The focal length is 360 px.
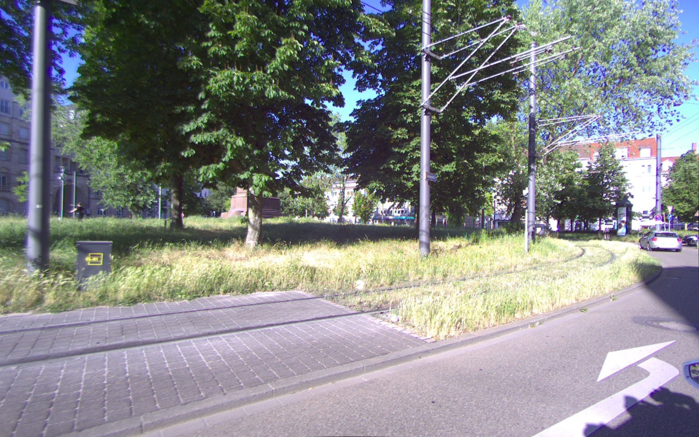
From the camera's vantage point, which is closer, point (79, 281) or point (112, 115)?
point (79, 281)

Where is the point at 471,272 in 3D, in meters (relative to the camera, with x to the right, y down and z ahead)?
(3.55, 1.46, 10.68)

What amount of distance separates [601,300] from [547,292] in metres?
1.68

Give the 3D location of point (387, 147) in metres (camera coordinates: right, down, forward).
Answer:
(1.46, -2.93, 14.82)

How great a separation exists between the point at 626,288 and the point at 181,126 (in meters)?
12.3

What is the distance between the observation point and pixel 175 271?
7.49 m

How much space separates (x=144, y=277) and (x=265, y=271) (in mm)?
2472

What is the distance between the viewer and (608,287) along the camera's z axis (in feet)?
27.9

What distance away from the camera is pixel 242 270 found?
314 inches

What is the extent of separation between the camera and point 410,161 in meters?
14.2

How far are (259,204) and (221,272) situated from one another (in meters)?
4.64

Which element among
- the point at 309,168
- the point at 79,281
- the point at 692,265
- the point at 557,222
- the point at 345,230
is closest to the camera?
the point at 79,281

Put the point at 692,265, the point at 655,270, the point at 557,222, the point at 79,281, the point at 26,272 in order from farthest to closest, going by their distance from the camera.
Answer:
the point at 557,222 > the point at 692,265 > the point at 655,270 > the point at 79,281 > the point at 26,272

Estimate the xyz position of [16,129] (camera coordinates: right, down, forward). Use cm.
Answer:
(-5558, -1452, 5932)

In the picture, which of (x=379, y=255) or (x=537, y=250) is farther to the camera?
(x=537, y=250)

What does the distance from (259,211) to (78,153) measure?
48253mm

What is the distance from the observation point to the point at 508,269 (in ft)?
37.0

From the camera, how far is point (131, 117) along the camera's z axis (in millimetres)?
9719

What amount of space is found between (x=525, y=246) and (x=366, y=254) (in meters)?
10.1

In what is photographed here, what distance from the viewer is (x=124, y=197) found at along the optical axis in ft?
160

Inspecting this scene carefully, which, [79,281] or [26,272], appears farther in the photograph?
[79,281]

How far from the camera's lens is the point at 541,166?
97.0 ft

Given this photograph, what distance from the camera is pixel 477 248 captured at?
13.5 metres
